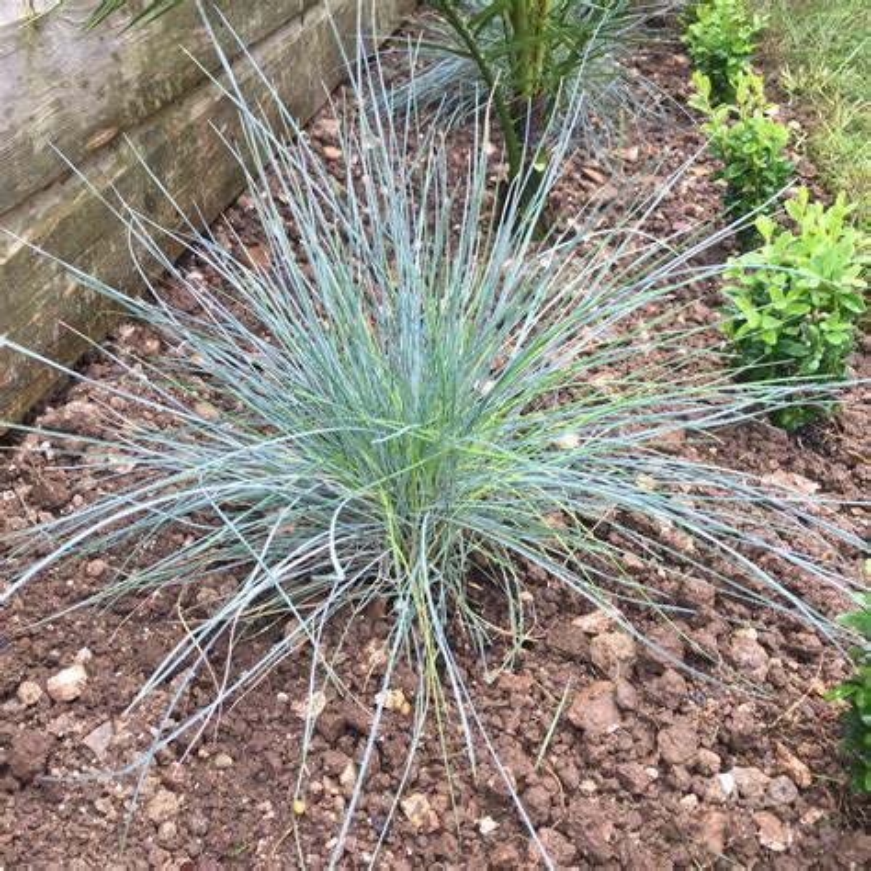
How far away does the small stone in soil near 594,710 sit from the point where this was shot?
About 0.984 m.
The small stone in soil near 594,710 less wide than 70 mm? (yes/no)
Yes.
